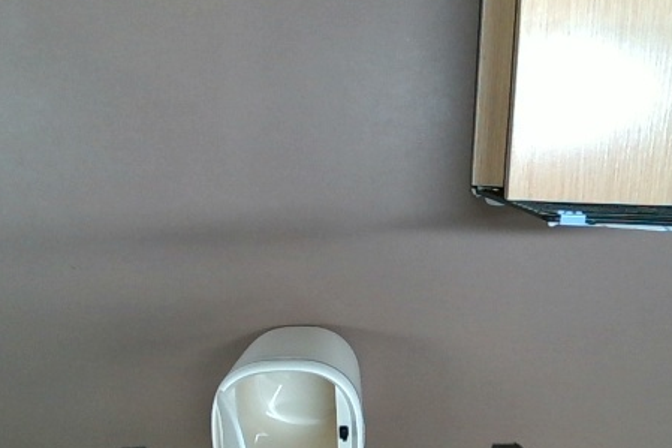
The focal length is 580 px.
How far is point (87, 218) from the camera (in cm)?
59.6
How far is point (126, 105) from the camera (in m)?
0.58
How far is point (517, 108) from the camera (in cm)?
43.3
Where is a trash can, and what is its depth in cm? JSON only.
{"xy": [297, 427], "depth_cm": 61.7}
